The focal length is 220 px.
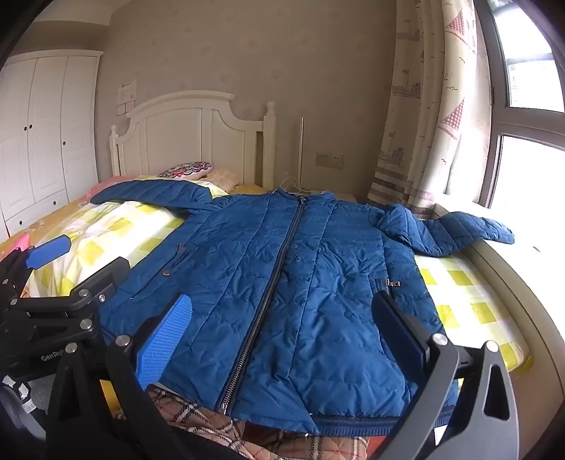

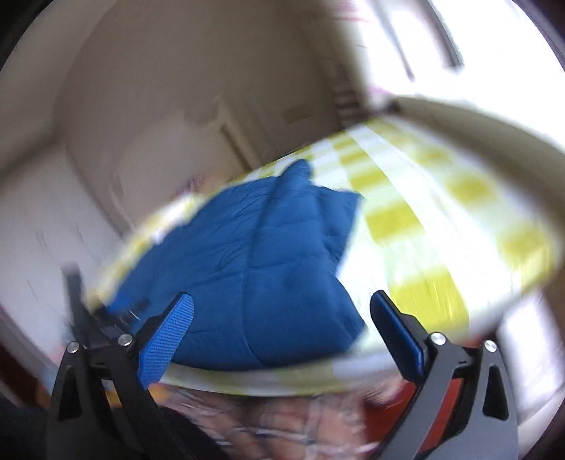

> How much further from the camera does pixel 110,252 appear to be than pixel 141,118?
641 millimetres
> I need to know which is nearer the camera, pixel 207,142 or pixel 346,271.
pixel 346,271
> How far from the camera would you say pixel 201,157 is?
1380 millimetres
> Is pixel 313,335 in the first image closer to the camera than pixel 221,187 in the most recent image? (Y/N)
Y
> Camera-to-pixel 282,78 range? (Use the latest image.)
1045 millimetres
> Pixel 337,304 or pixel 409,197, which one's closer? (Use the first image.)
pixel 337,304
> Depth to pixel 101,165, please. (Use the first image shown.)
1557 millimetres
